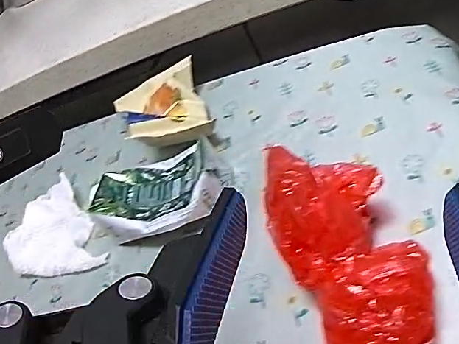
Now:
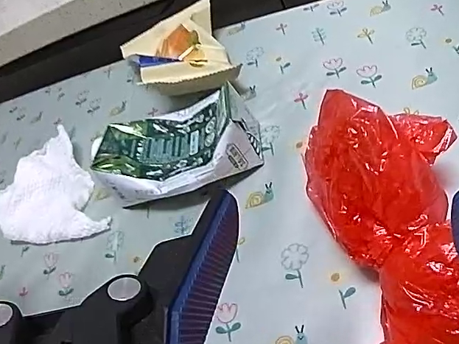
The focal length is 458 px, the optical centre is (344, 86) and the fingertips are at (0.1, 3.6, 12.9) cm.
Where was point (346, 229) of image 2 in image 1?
[290, 260]
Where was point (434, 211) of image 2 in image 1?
[360, 243]
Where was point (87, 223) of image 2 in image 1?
[87, 258]
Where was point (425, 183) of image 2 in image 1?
[351, 221]
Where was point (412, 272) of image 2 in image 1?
[338, 295]
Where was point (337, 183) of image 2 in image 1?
[280, 223]
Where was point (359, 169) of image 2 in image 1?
[294, 212]
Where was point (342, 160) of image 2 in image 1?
[283, 204]
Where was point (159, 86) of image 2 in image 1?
[146, 139]
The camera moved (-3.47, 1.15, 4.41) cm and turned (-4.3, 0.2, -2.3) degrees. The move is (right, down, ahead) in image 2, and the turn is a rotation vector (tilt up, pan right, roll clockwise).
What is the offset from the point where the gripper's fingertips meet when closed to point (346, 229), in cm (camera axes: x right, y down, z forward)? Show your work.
Same point in image 1: (290, 260)
Lens distortion: too large to triangulate
Depth ≈ 20.1 cm
Right of the camera ≈ 0.1 cm
Down from the camera ≈ 6.5 cm
From the fingertips = (right, down, depth) - fingertips = (0.1, 6.5, 20.1) - (0.1, 3.6, 12.9) = (0.0, 2.9, 7.2) cm
Between the fingers? no
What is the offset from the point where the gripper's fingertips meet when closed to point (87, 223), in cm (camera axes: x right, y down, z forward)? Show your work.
Same point in image 1: (87, 258)
Lens distortion: too large to triangulate
Depth ≈ 28.1 cm
Right of the camera ≈ -18.5 cm
Down from the camera ≈ 9.9 cm
From the fingertips = (right, down, depth) - fingertips = (-18.5, 9.9, 28.1) - (0.1, 3.6, 12.9) = (-18.6, 6.3, 15.2) cm
Between the fingers? no
